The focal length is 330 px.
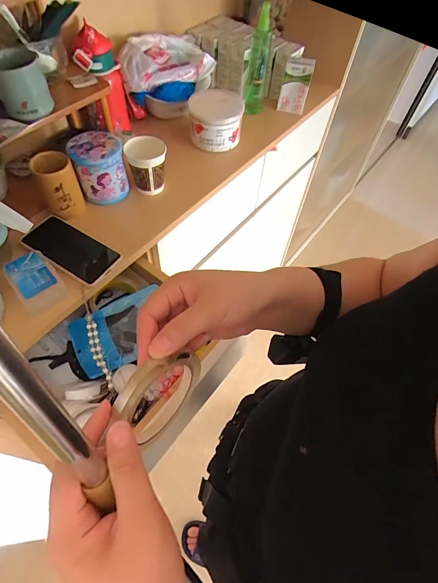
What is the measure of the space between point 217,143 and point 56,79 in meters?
0.307

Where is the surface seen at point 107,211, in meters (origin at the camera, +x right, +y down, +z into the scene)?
(-0.211, -0.151, 0.633)

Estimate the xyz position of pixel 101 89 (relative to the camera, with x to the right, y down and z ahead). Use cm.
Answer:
(-20.0, -34.6, 56.9)

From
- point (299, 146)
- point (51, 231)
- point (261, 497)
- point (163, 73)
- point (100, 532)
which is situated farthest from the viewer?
point (299, 146)

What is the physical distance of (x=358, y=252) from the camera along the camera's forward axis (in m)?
2.463

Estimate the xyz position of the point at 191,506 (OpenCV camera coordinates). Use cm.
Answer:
(-9.7, 76.9, 118.8)

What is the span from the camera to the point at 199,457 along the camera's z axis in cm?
124.8

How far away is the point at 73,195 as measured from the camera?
568mm

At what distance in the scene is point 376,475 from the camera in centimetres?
34.3

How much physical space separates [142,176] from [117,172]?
0.046 metres

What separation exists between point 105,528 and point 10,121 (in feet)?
1.779

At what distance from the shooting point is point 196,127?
66.8cm

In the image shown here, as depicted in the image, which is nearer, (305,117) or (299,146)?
(305,117)

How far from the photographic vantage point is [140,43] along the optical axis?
657mm

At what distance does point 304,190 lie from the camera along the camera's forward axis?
1210 millimetres

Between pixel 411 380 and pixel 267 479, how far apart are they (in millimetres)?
191

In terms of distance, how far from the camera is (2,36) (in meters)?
0.494

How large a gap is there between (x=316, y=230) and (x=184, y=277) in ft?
5.617

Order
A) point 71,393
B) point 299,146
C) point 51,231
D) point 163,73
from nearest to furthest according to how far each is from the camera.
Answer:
point 71,393 → point 163,73 → point 51,231 → point 299,146

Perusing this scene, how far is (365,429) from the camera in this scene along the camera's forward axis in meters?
0.363

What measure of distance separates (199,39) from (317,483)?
85.3 centimetres

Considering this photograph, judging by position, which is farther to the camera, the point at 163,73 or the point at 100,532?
the point at 163,73
